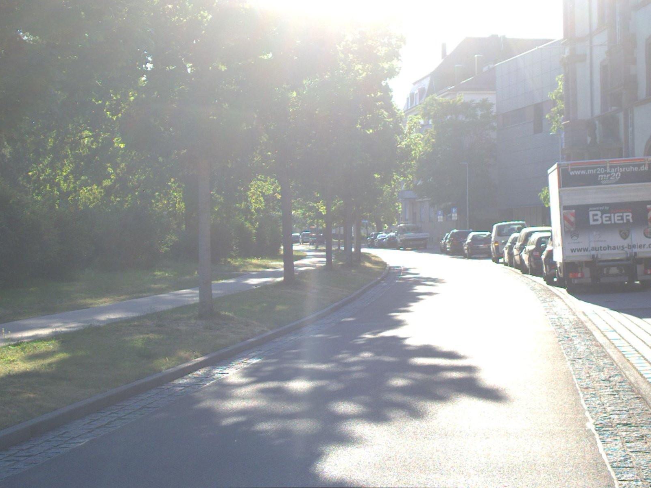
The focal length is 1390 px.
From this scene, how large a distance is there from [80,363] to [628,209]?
1903 cm

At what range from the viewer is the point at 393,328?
22.9 m

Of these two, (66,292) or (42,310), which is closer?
(42,310)

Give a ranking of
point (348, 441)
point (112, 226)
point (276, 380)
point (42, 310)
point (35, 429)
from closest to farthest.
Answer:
point (348, 441) < point (35, 429) < point (276, 380) < point (42, 310) < point (112, 226)

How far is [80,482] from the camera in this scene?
888 cm

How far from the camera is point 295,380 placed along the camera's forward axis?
579 inches

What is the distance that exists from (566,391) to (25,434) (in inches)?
207

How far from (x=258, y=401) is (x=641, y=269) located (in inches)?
855

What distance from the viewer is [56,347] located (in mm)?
17472

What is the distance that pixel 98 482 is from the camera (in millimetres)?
8723

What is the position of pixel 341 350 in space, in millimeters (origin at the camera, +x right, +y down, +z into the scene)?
(223, 1421, 18709)

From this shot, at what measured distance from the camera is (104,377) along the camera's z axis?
14.6 meters

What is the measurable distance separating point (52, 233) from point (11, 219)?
158cm

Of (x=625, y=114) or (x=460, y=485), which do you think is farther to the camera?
(x=625, y=114)

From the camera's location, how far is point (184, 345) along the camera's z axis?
18.8 meters

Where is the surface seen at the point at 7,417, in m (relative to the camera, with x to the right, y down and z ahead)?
(-2.59, 1.40, 11.35)

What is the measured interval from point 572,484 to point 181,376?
7383 mm

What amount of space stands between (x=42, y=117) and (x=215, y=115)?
1078 cm

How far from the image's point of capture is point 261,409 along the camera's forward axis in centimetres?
1232

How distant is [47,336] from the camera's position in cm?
1968

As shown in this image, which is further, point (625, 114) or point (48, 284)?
point (625, 114)

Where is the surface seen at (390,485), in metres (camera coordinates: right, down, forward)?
(0.39, 1.42, 8.25)

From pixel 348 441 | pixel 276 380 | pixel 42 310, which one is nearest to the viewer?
pixel 348 441
